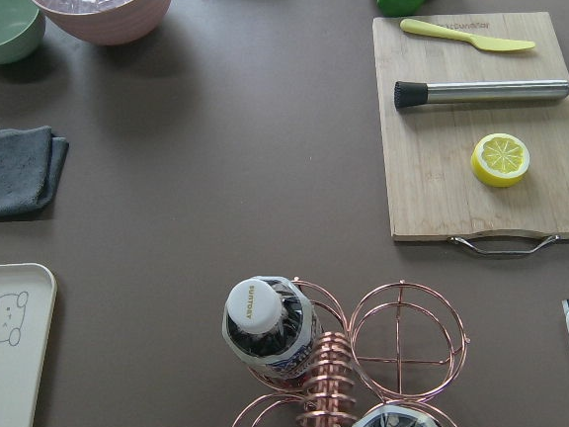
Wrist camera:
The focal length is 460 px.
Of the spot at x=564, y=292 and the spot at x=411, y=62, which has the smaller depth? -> The spot at x=564, y=292.
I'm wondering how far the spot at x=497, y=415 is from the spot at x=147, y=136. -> roughly 19.8 in
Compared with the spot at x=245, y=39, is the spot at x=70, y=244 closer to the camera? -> yes
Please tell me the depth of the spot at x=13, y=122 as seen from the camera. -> I'd estimate 24.4 in.
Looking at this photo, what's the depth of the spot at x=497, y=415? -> Looks like 16.8 in.
